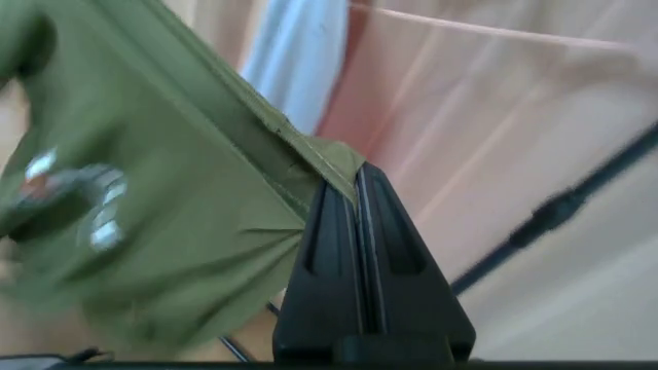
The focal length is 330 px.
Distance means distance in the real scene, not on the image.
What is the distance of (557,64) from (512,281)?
16.53 inches

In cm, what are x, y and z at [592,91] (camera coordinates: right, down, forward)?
(37.7, -13.4, 47.1)

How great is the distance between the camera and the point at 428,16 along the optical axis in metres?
0.53

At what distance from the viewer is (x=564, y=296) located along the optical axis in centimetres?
63.3

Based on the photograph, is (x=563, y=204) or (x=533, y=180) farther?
(x=533, y=180)

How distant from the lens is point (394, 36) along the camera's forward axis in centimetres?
56.7

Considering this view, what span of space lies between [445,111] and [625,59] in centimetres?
24.2

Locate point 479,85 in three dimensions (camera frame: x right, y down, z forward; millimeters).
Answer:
(247, -163, 542)

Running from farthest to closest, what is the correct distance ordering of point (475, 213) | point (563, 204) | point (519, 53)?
1. point (475, 213)
2. point (519, 53)
3. point (563, 204)

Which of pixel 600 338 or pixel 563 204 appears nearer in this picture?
pixel 563 204

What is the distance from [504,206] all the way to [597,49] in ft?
0.92

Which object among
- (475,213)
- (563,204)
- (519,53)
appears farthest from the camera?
(475,213)

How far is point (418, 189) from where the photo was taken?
0.69 meters

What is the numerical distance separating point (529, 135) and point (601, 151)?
99 millimetres

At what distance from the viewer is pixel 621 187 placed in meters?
0.50

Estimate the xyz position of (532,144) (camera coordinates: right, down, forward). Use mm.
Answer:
(334, -68, 544)

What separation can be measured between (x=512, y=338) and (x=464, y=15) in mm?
680

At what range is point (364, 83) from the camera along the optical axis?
2.093 feet

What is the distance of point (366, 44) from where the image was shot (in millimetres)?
599

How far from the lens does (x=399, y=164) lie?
0.69 meters

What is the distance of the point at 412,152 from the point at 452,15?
0.816 ft

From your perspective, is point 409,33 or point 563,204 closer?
point 563,204

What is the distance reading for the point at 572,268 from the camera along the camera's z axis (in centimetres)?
60.2
